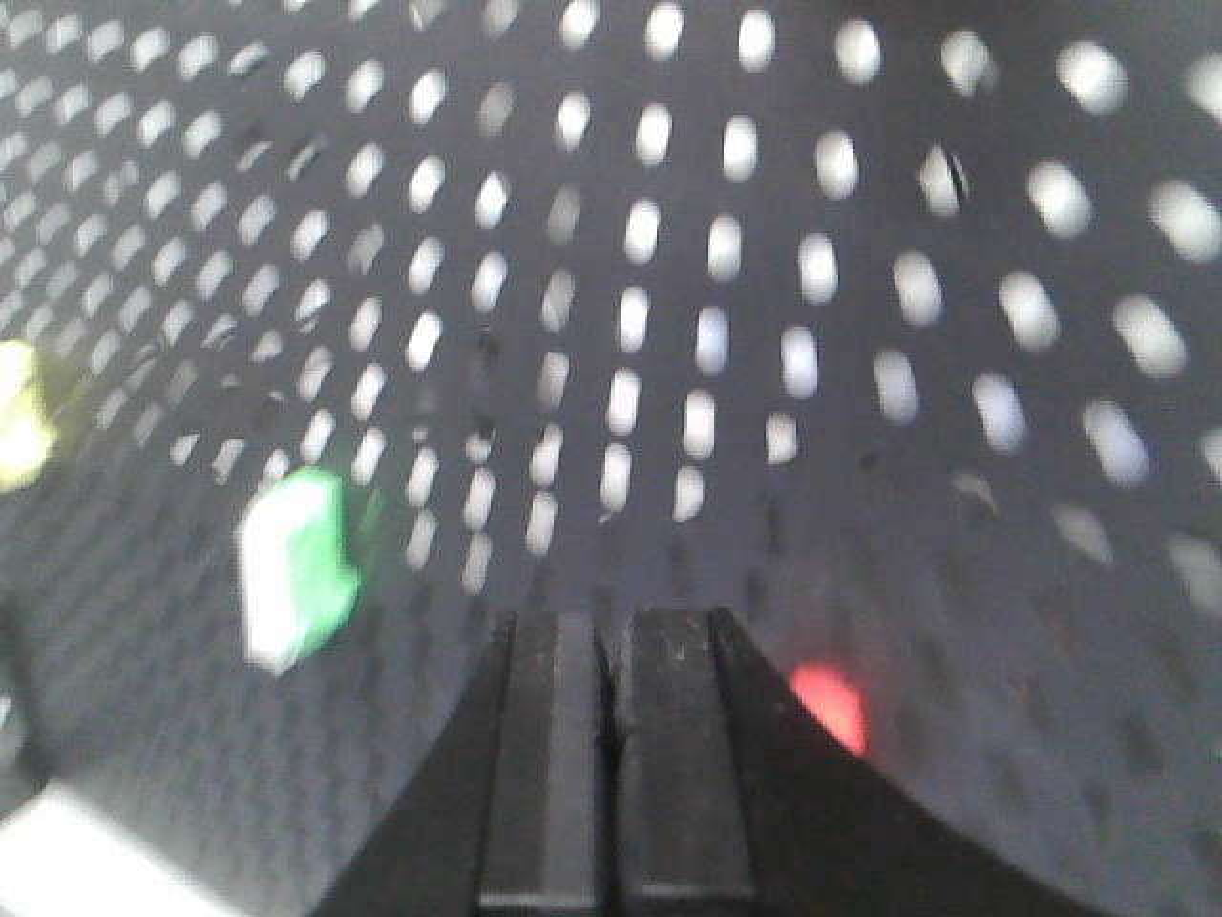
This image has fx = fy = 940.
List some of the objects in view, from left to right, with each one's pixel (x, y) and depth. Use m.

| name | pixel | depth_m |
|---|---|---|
| black object | [734, 801] | 0.073 |
| red object | [835, 702] | 0.172 |

